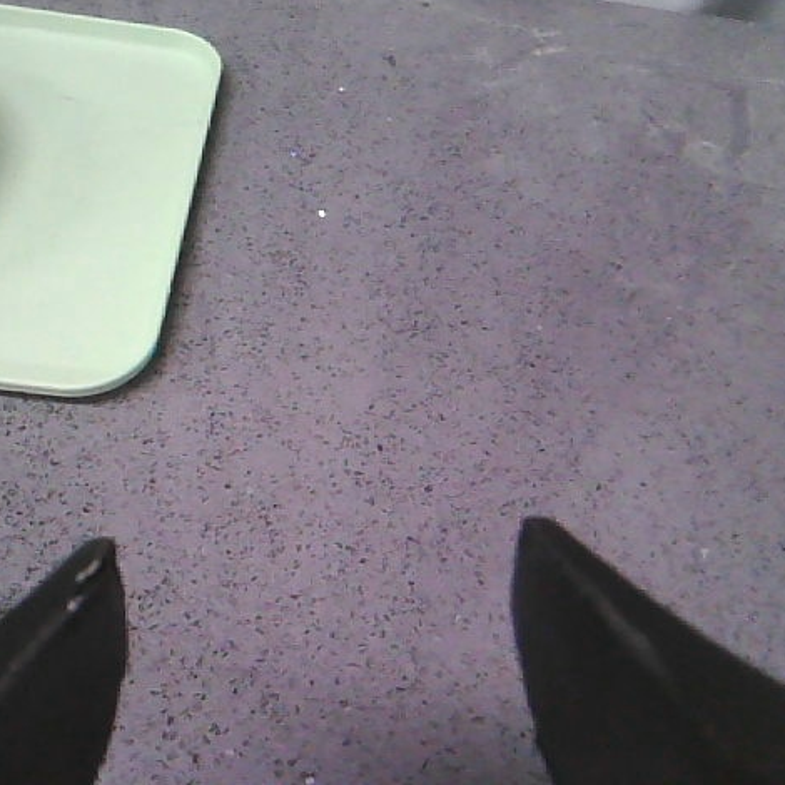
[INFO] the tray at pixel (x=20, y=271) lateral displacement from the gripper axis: left by 14 centimetres
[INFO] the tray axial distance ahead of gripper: 28 centimetres
